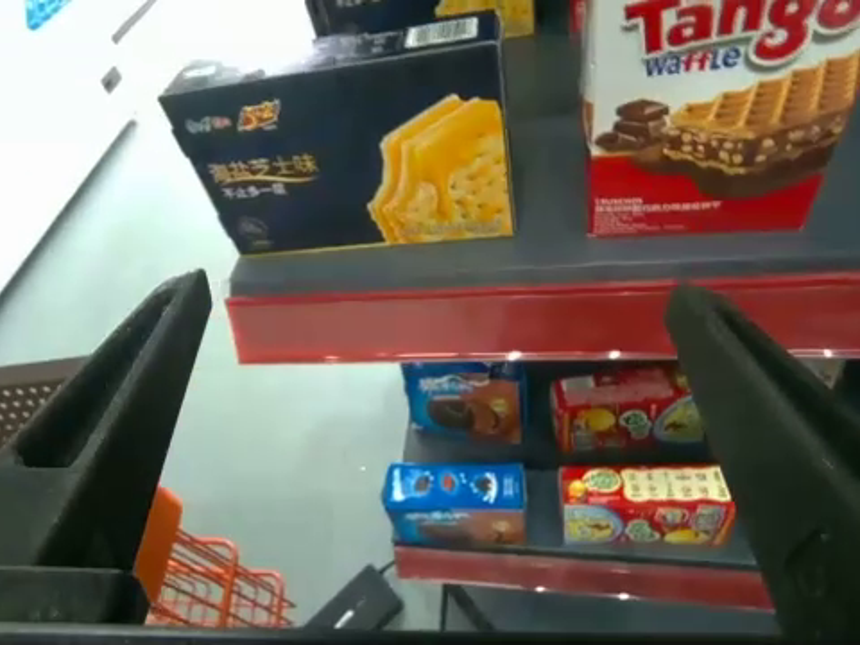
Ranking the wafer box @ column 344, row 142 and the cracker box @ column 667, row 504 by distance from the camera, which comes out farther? the cracker box
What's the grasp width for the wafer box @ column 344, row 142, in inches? about 4.2 in
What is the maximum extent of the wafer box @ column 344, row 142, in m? about 0.158 m
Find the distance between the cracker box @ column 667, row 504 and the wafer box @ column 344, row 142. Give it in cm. about 43.5 cm
